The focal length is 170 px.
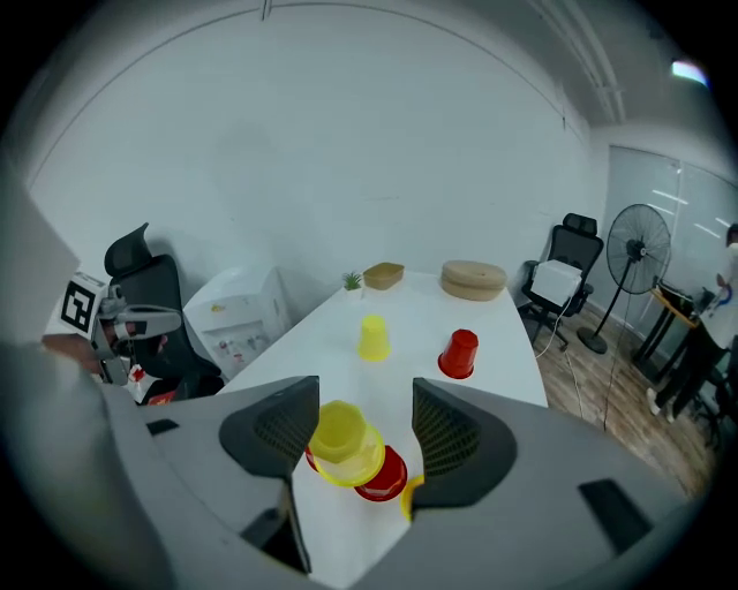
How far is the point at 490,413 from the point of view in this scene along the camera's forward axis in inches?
1.93

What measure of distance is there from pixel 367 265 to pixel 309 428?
819mm

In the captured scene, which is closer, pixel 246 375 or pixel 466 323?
pixel 246 375

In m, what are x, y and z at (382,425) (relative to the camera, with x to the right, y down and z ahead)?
(0.020, 0.210, 0.234)

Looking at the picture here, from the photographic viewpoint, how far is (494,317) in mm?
442

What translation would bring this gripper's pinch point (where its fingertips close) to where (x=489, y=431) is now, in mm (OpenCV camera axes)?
(45, -9, -67)

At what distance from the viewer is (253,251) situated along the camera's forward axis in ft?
2.225

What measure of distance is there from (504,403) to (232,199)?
90.7 cm

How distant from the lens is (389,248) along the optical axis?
0.858 m

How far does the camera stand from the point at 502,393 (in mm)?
249

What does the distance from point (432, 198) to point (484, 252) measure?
585mm

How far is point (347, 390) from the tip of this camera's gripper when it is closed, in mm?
229

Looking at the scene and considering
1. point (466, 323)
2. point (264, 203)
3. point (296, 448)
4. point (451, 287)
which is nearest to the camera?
point (296, 448)

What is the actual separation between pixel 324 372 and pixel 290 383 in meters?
0.280

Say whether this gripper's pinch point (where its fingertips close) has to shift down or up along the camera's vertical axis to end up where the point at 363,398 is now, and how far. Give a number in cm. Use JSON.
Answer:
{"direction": "down", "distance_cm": 13.3}

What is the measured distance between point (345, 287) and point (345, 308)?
67 millimetres

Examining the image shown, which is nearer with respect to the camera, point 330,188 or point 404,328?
point 404,328

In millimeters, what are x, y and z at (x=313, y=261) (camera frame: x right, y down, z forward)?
(-261, -147, 779)

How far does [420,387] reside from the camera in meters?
0.082

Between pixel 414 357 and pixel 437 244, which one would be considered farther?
pixel 437 244

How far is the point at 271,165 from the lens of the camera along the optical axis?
55.0 centimetres

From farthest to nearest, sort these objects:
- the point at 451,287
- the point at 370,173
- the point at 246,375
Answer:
the point at 370,173 > the point at 451,287 > the point at 246,375

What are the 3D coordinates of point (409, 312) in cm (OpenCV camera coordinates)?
(11.8, 5.9, 49.7)

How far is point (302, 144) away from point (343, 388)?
84.1 centimetres

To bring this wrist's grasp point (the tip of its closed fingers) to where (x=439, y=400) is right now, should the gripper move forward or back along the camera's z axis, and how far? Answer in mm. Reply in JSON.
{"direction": "back", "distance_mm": 40}

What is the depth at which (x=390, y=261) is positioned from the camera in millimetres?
891

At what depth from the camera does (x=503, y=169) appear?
2.689ft
